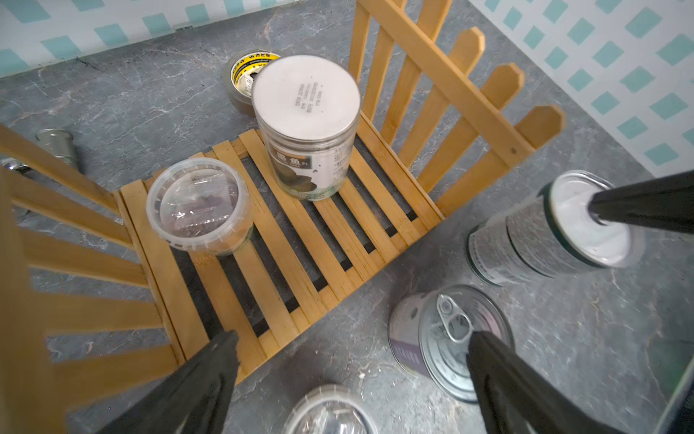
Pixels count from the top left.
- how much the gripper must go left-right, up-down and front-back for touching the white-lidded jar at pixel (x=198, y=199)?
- Move 117mm to the left, 11mm up and 107mm forward.
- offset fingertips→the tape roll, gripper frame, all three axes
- 148mm to the left, 101mm up and 315mm forward, gripper frame.
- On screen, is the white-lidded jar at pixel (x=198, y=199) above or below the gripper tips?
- In the image, the white-lidded jar at pixel (x=198, y=199) is above the gripper tips.
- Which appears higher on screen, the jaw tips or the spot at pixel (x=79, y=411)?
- In the picture, the jaw tips appear higher than the spot at pixel (x=79, y=411).
